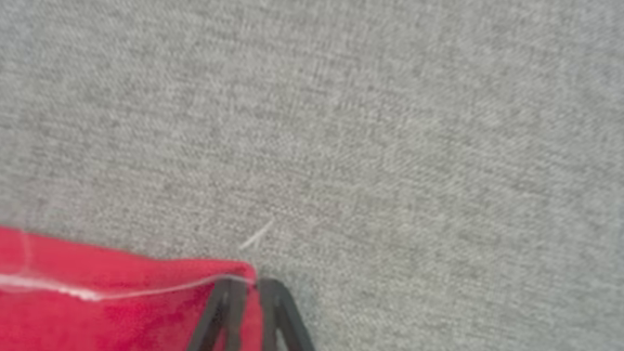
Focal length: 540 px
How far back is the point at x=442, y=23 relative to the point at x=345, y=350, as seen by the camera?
21 millimetres.
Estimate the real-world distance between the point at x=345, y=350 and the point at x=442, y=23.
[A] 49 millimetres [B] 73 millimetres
[B]
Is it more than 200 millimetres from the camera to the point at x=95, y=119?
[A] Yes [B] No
[B]
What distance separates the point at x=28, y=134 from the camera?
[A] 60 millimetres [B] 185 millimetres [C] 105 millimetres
[C]
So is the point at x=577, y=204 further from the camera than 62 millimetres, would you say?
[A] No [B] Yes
[B]
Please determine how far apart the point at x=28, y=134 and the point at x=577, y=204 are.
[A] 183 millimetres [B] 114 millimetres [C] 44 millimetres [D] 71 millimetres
[B]
